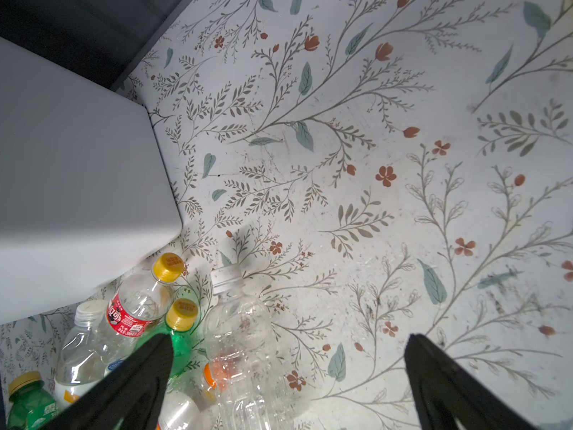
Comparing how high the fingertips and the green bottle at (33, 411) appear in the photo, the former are higher.
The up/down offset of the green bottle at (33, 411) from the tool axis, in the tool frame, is 251 millimeters down.
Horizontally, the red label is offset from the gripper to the left.
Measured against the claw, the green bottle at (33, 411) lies left.
